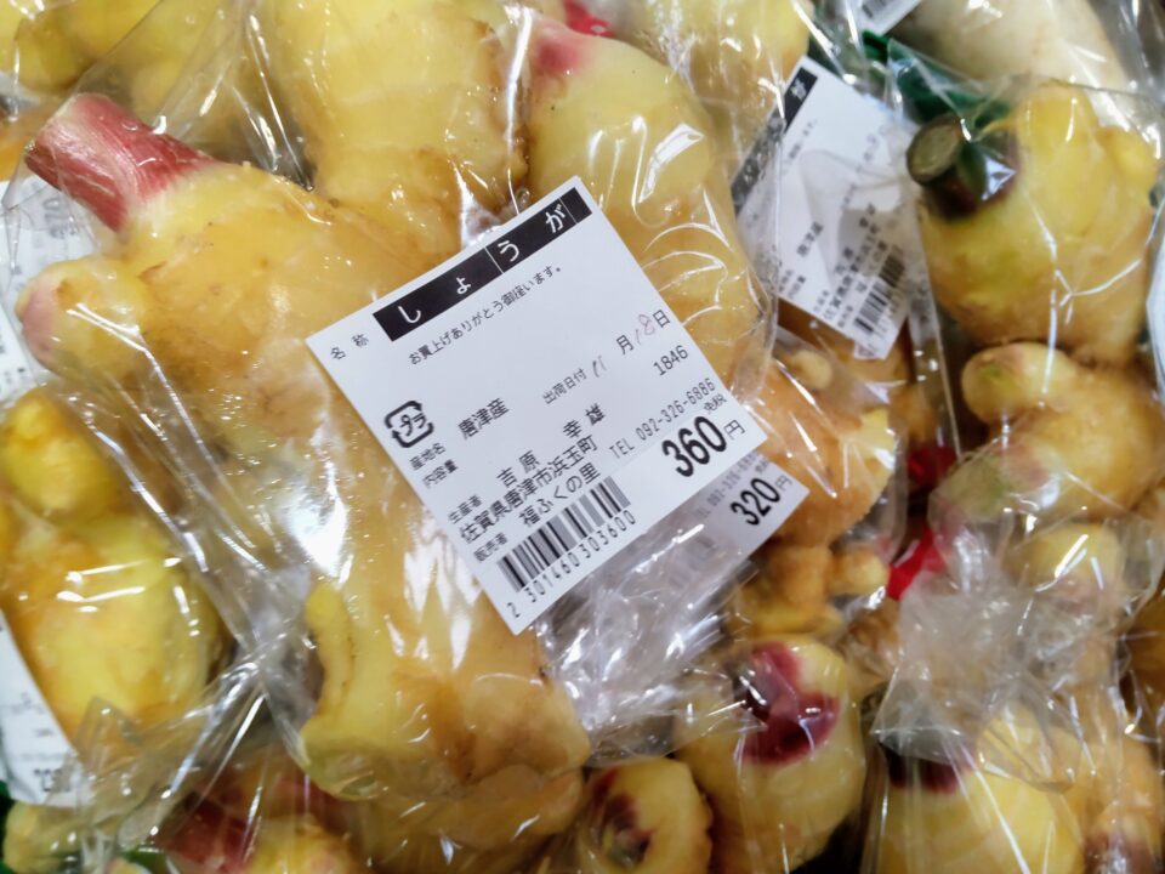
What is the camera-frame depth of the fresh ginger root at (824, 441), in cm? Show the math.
Edge pixels: (776, 359), (776, 539)
Real size across the line of sight ≈ 4.1 cm
Size in the image = 539 - 359 = 180 px
Focal length ≈ 810 px
Distance = focal length * real size / size in the image = 810 * 4.1 / 180 = 18.4 cm
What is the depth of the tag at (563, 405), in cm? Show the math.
Edge pixels: (444, 262), (641, 537)
Real size across the line of sight ≈ 5.9 cm
Size in the image = sqrt((641 - 444)^2 + (537 - 262)^2) = 338 px
Distance = focal length * real size / size in the image = 810 * 5.9 / 338 = 14.1 cm
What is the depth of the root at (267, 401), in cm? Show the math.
Edge pixels: (89, 94), (538, 770)
Real size across the line of sight ≈ 15.9 cm
Size in the image = sqrt((538 - 89)^2 + (770 - 94)^2) = 812 px
Distance = focal length * real size / size in the image = 810 * 15.9 / 812 = 15.9 cm
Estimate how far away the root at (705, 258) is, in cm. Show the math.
Edge pixels: (533, 29), (874, 496)
Real size across the line of sight ≈ 12.4 cm
Size in the image = sqrt((874 - 533)^2 + (496 - 29)^2) = 578 px
Distance = focal length * real size / size in the image = 810 * 12.4 / 578 = 17.4 cm
